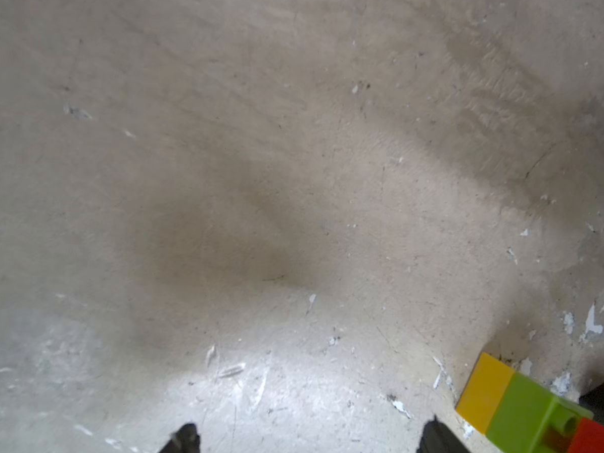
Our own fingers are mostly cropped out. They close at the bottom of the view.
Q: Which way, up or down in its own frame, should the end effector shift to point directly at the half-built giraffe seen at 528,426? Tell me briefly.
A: It's down in the gripper's frame.
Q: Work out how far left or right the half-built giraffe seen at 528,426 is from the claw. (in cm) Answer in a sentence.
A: The side-to-side move that centers the gripper on the half-built giraffe seen at 528,426 is 8.8 centimeters right.
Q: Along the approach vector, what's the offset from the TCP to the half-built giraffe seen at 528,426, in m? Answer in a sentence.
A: Moving straight along its axis, the tool tip reaches the level of the half-built giraffe seen at 528,426 after 0.034 meters.
